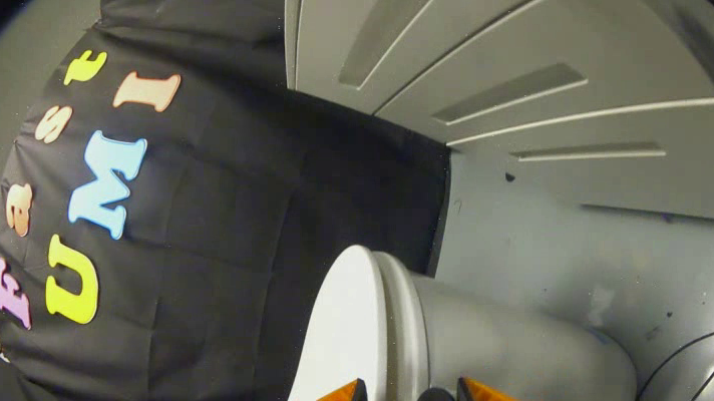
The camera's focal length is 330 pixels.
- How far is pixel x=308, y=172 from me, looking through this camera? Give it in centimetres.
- 113.3 centimetres
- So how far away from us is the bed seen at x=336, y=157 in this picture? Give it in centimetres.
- not in view
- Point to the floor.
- x=657, y=272
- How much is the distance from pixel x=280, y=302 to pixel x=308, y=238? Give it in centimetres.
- 26.5 centimetres
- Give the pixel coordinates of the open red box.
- open red box not found
